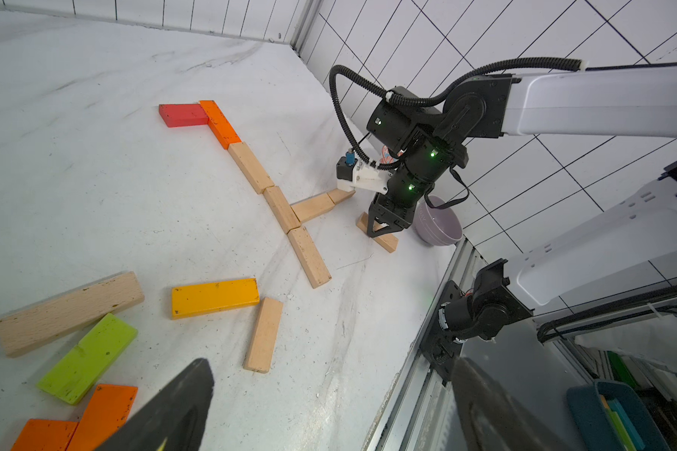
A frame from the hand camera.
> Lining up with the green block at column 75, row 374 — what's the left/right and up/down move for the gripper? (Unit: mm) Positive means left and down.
(+200, +103)
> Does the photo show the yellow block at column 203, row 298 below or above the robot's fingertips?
above
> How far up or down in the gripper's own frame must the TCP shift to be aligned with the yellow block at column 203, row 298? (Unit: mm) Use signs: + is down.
+103
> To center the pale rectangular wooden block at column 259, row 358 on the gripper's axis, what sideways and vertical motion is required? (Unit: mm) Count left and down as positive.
(+72, +158)
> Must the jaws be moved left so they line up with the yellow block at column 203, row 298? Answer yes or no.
yes
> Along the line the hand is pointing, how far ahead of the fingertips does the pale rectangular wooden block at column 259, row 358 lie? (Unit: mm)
123
